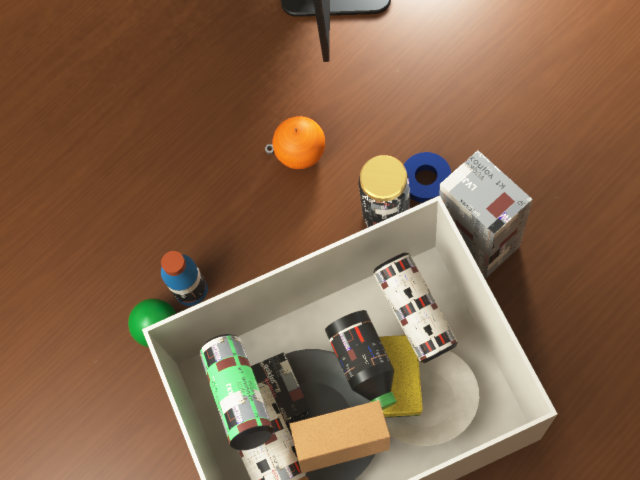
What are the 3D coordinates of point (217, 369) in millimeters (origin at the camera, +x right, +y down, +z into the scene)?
(-121, 153, 1219)

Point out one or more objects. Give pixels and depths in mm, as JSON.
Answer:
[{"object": "box", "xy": [486, 211], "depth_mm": 1266}]

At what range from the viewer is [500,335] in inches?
49.75

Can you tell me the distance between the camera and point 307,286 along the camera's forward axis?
1.351 meters

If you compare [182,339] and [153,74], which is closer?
[182,339]

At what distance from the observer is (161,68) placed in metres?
1.574

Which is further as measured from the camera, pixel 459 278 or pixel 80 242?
pixel 80 242

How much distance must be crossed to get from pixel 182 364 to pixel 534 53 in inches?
26.97

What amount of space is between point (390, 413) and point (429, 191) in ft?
1.087

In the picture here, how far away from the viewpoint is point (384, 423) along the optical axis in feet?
3.948

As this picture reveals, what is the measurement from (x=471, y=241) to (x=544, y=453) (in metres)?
0.288

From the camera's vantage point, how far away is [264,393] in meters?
1.265

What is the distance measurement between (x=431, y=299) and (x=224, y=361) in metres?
0.269

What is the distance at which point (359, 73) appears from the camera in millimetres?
1541

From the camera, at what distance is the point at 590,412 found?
133.6 centimetres

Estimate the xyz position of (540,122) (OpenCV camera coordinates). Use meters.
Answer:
(0.318, -0.170, 1.487)

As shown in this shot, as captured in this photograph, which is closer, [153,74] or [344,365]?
[344,365]

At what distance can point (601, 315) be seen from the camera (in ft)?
4.527
